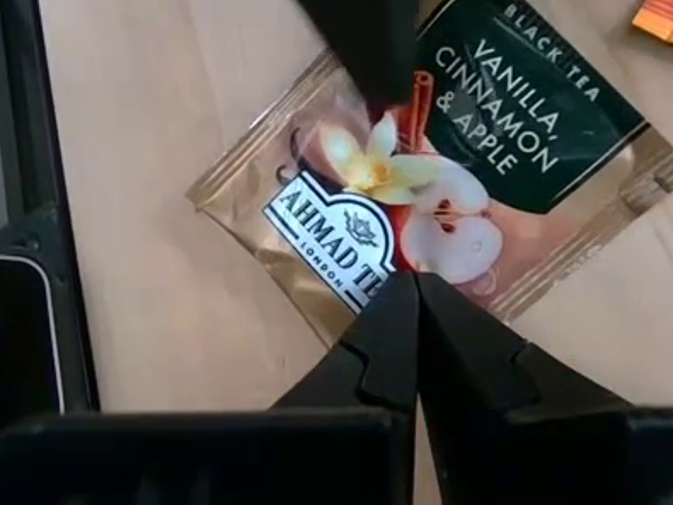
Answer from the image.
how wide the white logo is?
1.5 cm
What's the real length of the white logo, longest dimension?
2.4 cm
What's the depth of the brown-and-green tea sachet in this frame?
8.9 cm
